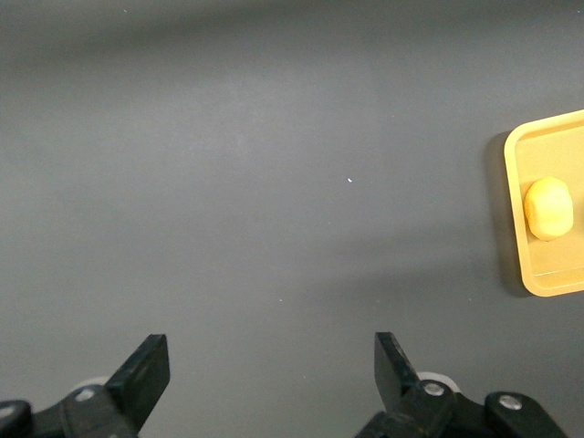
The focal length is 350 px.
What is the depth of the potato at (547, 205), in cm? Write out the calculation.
Physical size ≈ 8.7 cm
Edge pixels: (540, 179), (557, 237)
Apparent size = √((557 − 540)² + (237 − 179)²) = 60 px
Distance from the camera = focal length × physical size ÷ apparent size = 350 × 8.7 ÷ 60 = 50.7 cm
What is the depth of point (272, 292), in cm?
58.5
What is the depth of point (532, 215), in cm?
50.6
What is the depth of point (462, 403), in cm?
10.4
